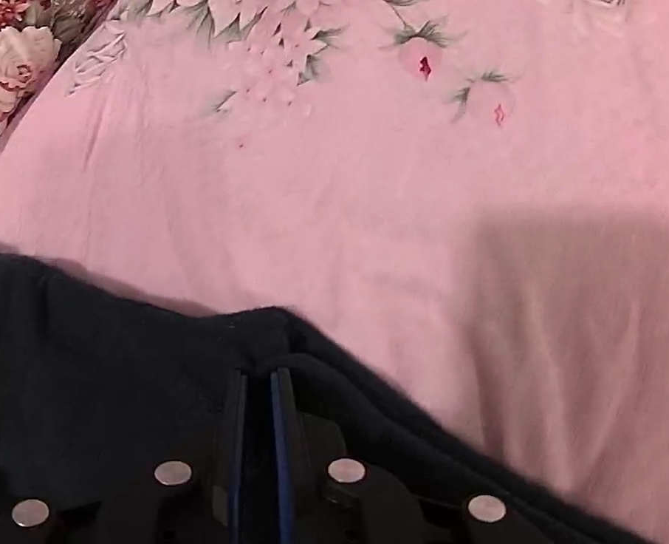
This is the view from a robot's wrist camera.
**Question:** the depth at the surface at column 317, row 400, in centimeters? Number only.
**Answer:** 12.2

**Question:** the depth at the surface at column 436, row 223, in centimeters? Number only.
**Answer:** 15.3

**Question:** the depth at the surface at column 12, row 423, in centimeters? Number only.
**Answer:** 14.1

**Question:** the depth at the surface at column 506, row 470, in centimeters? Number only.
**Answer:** 11.4

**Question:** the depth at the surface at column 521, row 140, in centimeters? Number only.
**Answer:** 15.5

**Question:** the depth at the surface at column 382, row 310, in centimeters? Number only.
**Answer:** 14.6

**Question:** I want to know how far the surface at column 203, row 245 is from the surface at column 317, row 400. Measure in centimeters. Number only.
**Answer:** 8.5

